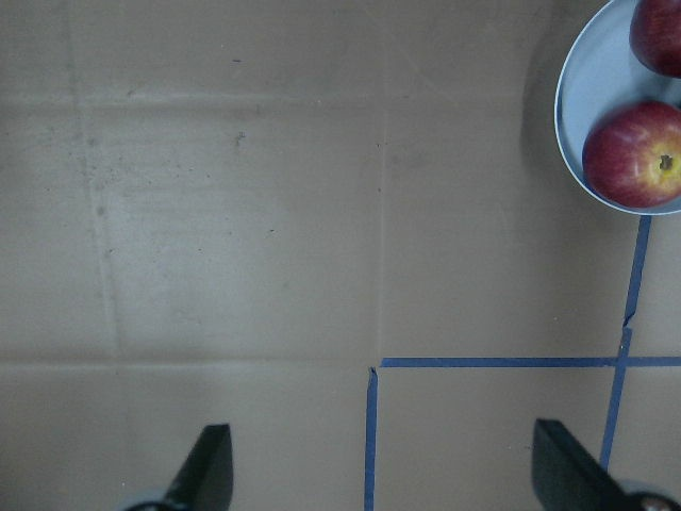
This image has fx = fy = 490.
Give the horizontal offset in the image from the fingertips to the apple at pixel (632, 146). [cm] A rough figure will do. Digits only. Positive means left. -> -19
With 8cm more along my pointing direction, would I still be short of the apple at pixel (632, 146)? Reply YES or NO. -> YES
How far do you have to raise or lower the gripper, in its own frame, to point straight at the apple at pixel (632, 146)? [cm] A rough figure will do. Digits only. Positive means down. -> -12
